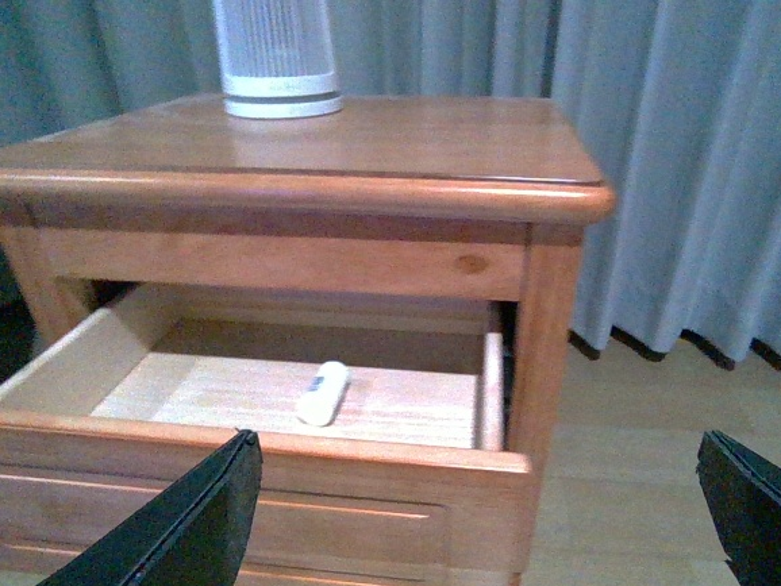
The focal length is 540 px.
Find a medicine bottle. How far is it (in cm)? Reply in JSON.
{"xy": [322, 392], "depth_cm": 46.0}
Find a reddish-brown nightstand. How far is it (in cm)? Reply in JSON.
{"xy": [326, 189], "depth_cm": 35.7}
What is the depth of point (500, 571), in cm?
32.7
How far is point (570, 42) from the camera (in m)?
0.791
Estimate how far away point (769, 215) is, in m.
0.907
